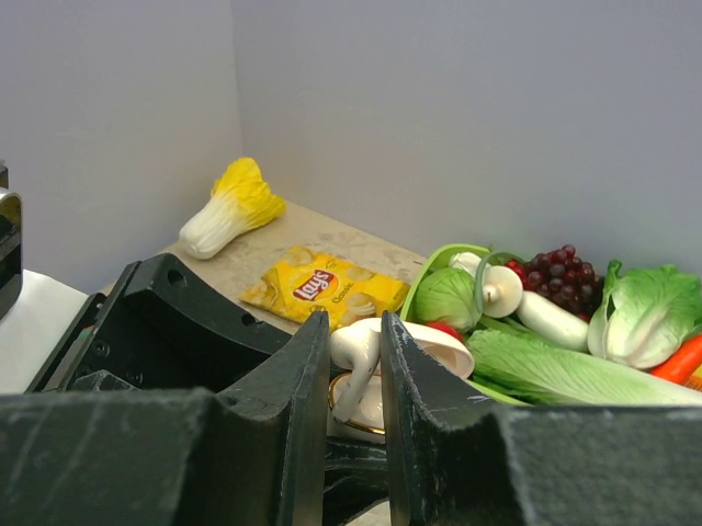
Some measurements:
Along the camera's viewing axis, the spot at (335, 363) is 0.15 m out.
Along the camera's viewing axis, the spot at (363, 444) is 0.14 m out.
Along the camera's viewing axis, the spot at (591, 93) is 0.54 m out.
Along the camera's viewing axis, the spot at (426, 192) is 0.75 m out.
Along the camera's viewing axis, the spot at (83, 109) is 0.61 m out.
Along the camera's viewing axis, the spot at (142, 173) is 0.73 m out.
